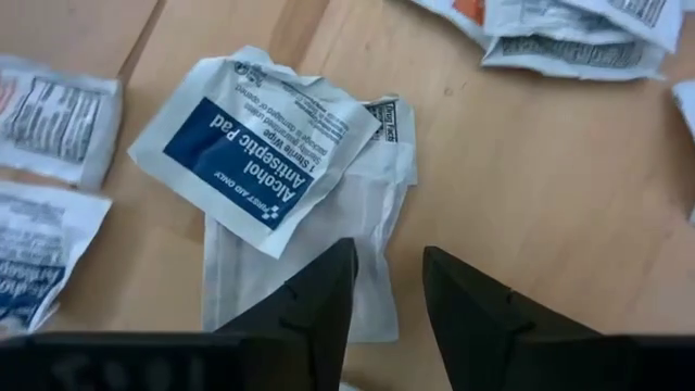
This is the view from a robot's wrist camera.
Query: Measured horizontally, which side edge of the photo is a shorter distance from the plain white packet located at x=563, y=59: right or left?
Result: Right.
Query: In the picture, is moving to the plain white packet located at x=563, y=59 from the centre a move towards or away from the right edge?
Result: Towards.
